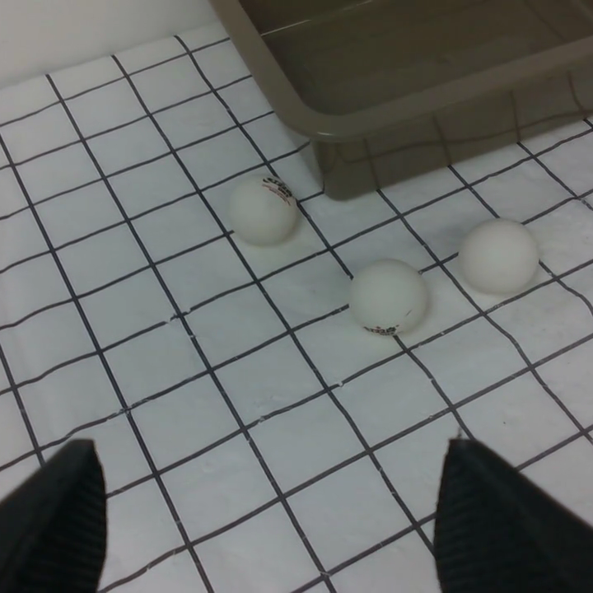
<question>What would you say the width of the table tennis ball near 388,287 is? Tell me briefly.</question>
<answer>The span of the table tennis ball near 388,287 from edge to edge is 1.6 inches.</answer>
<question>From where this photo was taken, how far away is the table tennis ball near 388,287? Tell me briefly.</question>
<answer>In camera coordinates, the table tennis ball near 388,287 has a depth of 14.8 inches.</answer>
